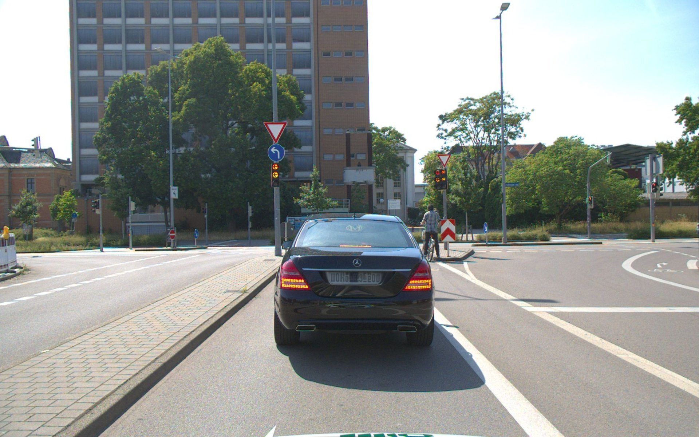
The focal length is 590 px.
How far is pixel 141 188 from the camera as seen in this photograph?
5855cm

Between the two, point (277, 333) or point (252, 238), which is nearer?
point (277, 333)

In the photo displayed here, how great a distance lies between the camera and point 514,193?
174ft

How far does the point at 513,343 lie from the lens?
709 centimetres

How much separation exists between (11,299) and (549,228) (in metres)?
49.7

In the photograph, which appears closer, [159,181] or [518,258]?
[518,258]

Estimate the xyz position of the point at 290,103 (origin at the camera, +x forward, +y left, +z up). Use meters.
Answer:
(62.36, 6.86, 11.29)

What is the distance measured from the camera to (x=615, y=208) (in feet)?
204

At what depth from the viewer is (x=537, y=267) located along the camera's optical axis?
17.6 metres

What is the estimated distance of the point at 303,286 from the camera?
6.00m

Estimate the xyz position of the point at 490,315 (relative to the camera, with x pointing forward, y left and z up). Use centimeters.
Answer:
(920, -212, -150)

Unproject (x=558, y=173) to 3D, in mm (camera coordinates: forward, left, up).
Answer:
(49110, -16987, 3294)

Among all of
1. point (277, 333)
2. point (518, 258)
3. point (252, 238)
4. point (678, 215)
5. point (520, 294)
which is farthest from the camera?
point (678, 215)

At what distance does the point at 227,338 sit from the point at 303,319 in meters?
1.72

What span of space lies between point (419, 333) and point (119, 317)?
14.0 feet

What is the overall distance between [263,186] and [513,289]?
1923 inches

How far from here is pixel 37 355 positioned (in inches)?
252

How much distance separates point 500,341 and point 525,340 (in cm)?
36

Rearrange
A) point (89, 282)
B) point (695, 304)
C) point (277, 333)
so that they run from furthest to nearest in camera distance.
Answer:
1. point (89, 282)
2. point (695, 304)
3. point (277, 333)

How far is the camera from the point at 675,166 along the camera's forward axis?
57.0 m

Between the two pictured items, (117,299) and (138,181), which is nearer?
(117,299)

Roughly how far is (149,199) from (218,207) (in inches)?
319

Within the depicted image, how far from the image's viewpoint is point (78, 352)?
6.01m
